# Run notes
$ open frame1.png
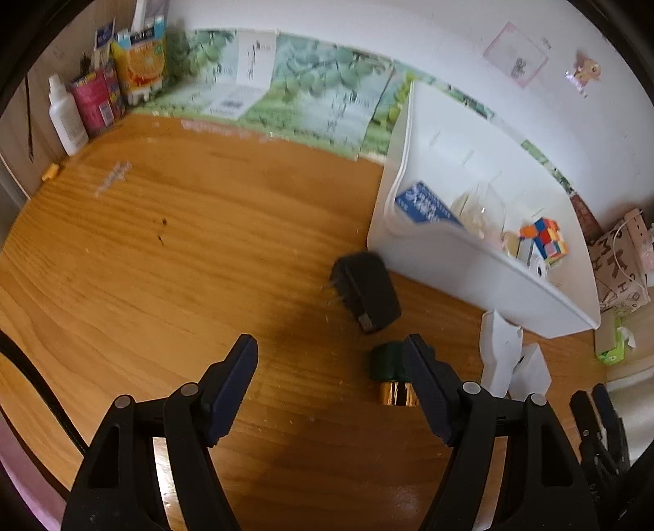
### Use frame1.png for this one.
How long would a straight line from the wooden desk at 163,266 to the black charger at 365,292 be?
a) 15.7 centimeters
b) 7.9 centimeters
a) 15.7 centimeters

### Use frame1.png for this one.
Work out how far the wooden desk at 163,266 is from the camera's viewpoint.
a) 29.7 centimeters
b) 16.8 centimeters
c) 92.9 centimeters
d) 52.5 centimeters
b) 16.8 centimeters

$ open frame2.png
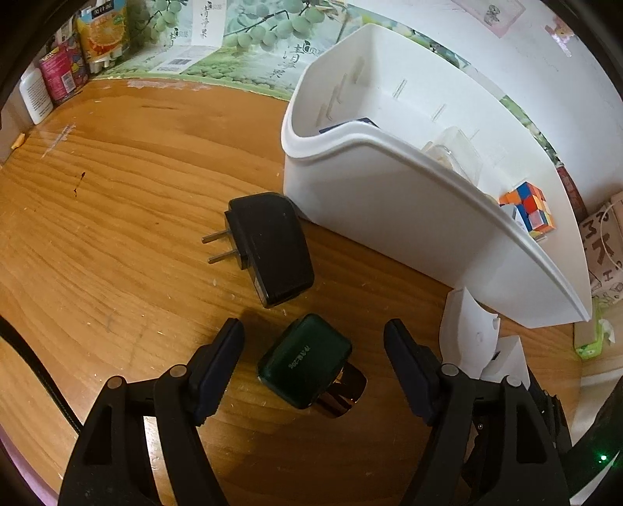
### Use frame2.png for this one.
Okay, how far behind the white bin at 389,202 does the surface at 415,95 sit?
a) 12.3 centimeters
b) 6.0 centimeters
a) 12.3 centimeters

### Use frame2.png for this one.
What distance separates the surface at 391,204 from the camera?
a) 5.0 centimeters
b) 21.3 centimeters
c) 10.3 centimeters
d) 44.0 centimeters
c) 10.3 centimeters

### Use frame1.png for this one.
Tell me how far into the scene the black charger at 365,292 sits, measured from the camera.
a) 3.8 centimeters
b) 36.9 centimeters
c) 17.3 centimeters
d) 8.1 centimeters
c) 17.3 centimeters

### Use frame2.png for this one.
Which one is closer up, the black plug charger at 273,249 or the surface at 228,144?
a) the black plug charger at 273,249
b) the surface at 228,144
a) the black plug charger at 273,249

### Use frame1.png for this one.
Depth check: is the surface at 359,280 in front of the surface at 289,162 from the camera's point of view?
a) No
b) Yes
b) Yes

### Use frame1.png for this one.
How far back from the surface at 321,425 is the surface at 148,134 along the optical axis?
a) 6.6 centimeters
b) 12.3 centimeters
a) 6.6 centimeters

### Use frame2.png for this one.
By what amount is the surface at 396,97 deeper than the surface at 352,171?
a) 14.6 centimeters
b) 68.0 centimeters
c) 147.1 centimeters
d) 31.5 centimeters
a) 14.6 centimeters

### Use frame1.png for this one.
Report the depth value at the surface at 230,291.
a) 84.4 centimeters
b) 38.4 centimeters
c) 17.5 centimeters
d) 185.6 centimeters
c) 17.5 centimeters

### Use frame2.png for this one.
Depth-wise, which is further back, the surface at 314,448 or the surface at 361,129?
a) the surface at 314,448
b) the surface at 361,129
a) the surface at 314,448

